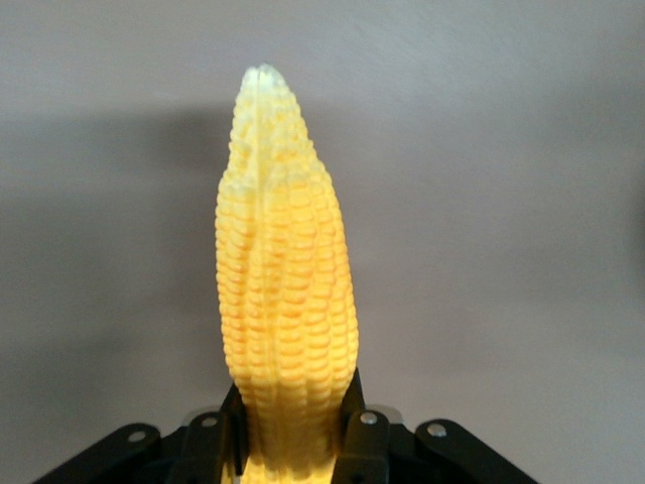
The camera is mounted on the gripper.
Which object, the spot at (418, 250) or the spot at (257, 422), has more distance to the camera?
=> the spot at (418, 250)
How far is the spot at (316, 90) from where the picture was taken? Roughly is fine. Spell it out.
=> two hundred four millimetres
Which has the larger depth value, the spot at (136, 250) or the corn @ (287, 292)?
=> the spot at (136, 250)
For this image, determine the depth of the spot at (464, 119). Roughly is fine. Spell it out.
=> two hundred thirteen millimetres
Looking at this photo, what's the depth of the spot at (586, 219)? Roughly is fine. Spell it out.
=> two hundred thirty-seven millimetres
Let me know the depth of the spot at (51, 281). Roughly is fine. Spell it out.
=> two hundred thirty-six millimetres
